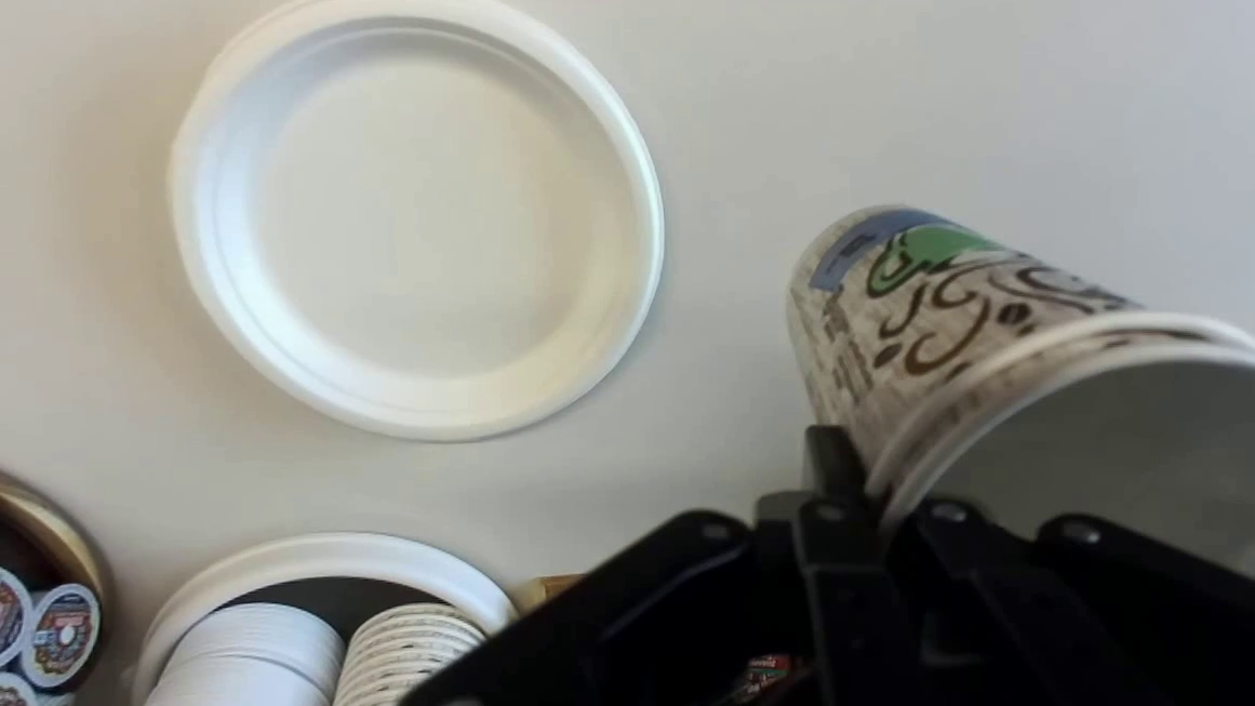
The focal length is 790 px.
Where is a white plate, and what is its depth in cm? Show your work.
Location: (415, 228)
Edges: (171, 221), (664, 221)
Size in pixels = 664 - 171 = 493 px
Physical size ≈ 22.3 cm
Distance from the camera = focal length × physical size / size in pixels = 790 × 22.3 / 493 = 35.7 cm
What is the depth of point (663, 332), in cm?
44.7
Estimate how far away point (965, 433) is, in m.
0.129
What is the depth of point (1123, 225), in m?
0.476
